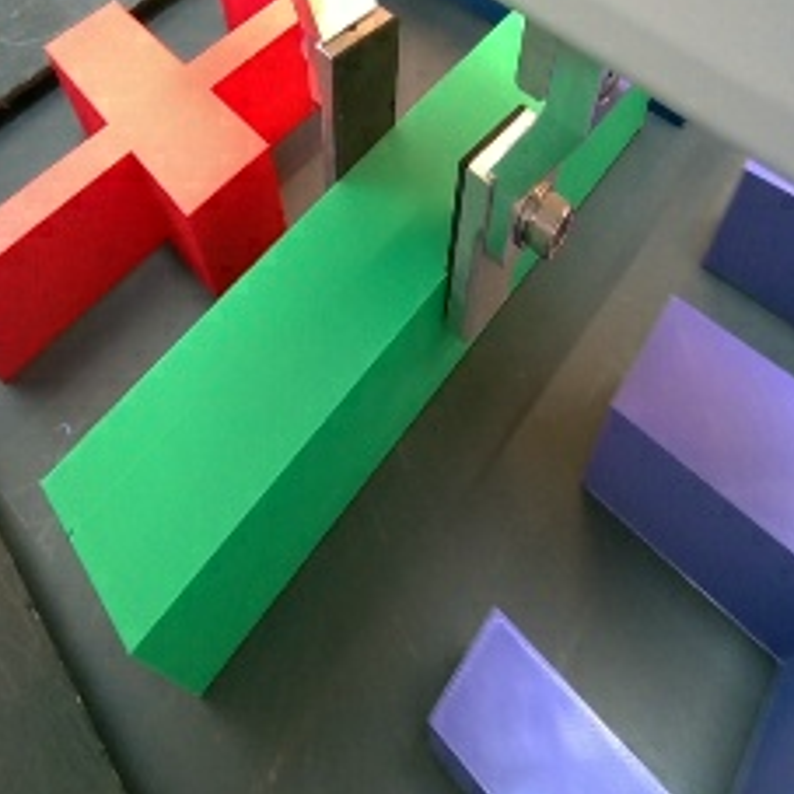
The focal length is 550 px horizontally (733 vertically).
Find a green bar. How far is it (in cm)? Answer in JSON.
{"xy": [190, 505], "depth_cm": 10.5}
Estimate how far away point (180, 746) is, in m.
0.124
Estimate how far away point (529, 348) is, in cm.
16.3
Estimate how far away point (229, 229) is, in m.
0.169
